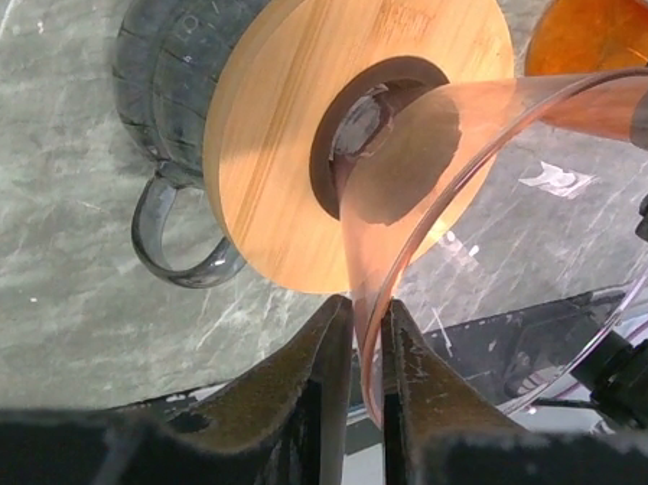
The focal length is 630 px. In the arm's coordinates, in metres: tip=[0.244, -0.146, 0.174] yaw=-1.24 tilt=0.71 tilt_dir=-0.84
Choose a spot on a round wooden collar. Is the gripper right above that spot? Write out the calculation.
Round wooden collar: pixel (386, 6)
Where the gripper would land: (249, 200)
Offset right in the image ≈ 0.050 m
Offset up in the image ≈ 0.050 m
Image right, in the arm's axes = (cos(yaw), sin(yaw)) = (cos(-1.24), sin(-1.24)) = (0.325, -0.946)
Image up, in the arm's axes = (-sin(yaw), cos(yaw)) = (0.946, 0.325)
Move = offset right × image right + offset up × image up = 0.050 × (0.325, -0.946) + 0.050 × (0.946, 0.325) = (0.064, -0.031) m
Target = tip + move = (0.244, -0.146) + (0.064, -0.031) = (0.308, -0.177) m
Distance to move = √(0.064² + (-0.031)²) = 0.071 m
Lined up (within 0.02 m)? 0.071 ≥ 0.02, so no
